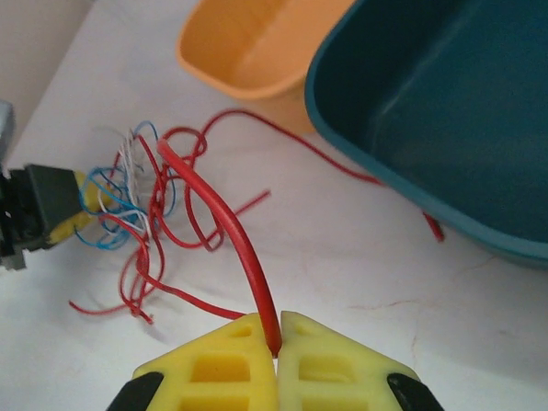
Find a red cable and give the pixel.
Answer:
(240, 246)

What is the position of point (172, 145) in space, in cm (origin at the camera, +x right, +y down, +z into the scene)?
(-9.8, -5.8, 34.7)

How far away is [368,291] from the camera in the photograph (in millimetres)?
196

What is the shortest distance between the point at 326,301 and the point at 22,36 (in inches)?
29.16

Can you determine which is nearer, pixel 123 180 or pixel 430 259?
pixel 430 259

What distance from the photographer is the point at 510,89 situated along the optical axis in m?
0.193

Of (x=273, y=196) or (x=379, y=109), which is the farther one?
(x=273, y=196)

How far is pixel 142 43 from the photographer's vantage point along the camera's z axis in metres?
0.479

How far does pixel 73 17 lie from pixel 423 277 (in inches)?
32.08

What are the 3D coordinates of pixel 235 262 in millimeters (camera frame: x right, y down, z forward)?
(-27, 40, 252)

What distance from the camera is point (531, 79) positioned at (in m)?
0.189

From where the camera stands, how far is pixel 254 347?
74mm

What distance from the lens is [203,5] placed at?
0.292 metres

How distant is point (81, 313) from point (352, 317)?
255mm

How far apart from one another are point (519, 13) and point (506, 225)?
0.421 ft

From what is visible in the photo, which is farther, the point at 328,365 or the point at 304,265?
the point at 304,265

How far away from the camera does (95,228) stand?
363mm

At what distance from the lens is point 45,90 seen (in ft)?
2.219
